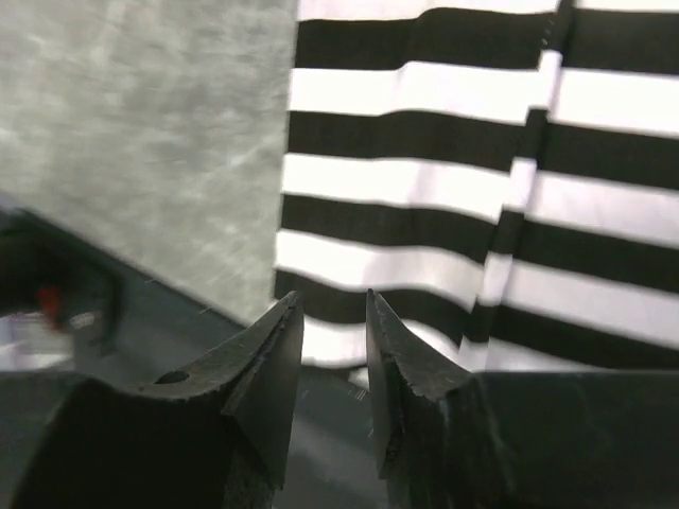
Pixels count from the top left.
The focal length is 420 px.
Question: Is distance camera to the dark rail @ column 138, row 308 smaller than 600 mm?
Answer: yes

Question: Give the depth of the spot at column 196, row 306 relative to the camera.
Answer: about 26.5 cm

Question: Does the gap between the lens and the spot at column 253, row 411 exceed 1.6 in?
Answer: yes

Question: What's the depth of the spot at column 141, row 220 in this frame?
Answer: about 27.0 cm

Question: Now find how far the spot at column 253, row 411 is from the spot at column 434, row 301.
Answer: about 13.4 cm

